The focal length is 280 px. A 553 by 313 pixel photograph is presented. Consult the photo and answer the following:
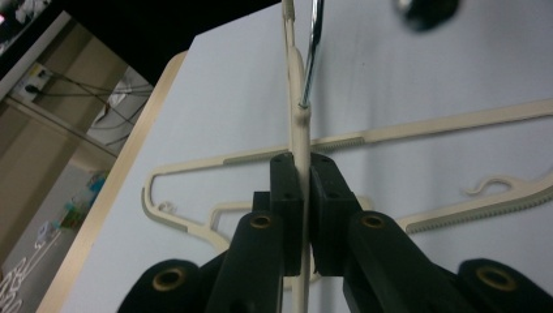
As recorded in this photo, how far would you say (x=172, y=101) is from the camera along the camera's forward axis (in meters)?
0.449

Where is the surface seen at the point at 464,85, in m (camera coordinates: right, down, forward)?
(0.150, -0.057, 0.224)

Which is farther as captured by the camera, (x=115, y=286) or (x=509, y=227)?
(x=115, y=286)

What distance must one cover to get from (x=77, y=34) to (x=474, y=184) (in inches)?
67.53

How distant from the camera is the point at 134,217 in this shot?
1.142ft

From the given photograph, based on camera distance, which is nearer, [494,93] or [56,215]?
[494,93]

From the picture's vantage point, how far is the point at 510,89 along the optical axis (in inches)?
8.09

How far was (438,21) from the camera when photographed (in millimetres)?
267

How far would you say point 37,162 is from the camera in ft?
4.135

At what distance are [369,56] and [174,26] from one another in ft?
3.604

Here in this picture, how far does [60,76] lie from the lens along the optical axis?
1304mm

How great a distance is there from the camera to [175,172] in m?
0.354

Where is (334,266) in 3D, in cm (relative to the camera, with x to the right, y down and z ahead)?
(1.7, 3.2, 8.1)

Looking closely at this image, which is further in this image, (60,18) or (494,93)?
(60,18)

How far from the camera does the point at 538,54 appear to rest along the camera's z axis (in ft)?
0.683

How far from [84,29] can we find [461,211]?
173.1cm

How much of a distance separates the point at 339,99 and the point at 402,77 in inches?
2.34
